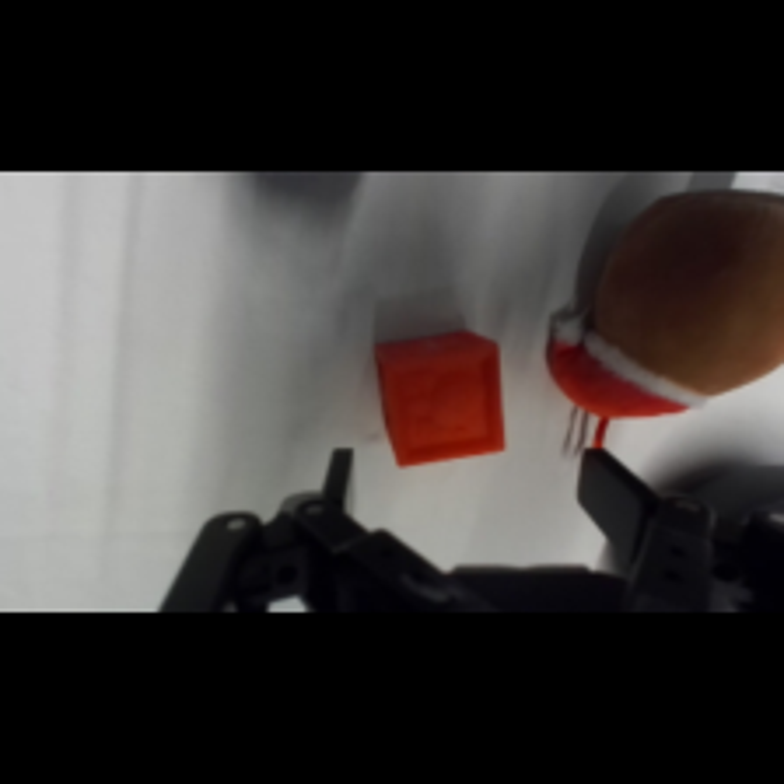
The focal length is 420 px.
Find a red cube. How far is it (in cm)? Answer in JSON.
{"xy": [442, 397], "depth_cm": 20.1}
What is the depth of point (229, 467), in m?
0.250
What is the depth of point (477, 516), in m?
0.279
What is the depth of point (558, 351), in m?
0.243
